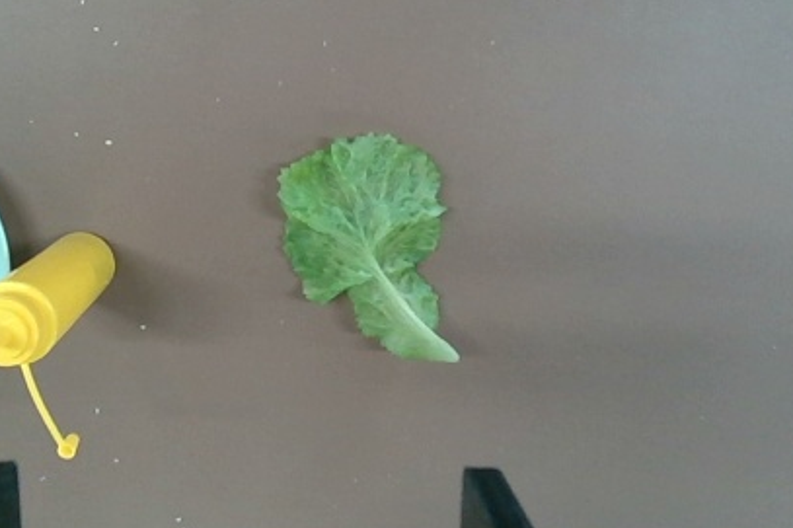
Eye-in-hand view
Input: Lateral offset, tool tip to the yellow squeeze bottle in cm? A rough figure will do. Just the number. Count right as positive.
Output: -13
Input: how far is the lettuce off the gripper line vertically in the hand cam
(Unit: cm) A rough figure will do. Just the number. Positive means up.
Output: 2
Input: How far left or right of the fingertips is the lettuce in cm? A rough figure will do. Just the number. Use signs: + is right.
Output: 6
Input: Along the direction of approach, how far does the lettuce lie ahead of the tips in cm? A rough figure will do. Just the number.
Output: 36
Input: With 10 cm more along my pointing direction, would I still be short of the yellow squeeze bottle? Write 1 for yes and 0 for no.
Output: 1
